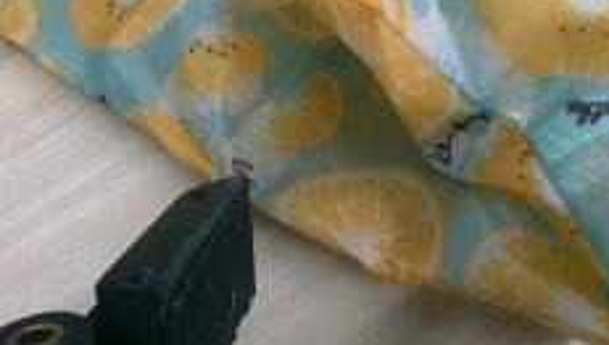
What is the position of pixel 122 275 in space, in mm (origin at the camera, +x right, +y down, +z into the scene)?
(-22, 12, 73)

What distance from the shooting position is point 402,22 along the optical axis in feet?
0.382

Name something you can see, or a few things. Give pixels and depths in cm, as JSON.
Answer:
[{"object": "cloth", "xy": [452, 61], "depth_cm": 11.8}]

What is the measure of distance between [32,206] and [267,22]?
90 millimetres

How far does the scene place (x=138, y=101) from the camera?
0.570 ft

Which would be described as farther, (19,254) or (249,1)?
(19,254)

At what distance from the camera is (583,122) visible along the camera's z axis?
0.373 ft

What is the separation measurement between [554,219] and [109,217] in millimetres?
127

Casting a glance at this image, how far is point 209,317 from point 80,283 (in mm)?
105

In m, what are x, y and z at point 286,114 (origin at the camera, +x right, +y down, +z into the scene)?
(-0.005, -0.016, 0.164)

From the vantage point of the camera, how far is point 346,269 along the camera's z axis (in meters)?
0.169

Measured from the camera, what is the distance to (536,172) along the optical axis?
0.377ft

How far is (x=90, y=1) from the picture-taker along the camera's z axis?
0.191 meters

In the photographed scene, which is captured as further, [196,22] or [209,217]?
[196,22]

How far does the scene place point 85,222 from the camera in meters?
0.179

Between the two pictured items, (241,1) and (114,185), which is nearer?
(241,1)

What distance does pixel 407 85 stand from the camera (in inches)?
4.68

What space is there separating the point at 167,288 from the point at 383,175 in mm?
91
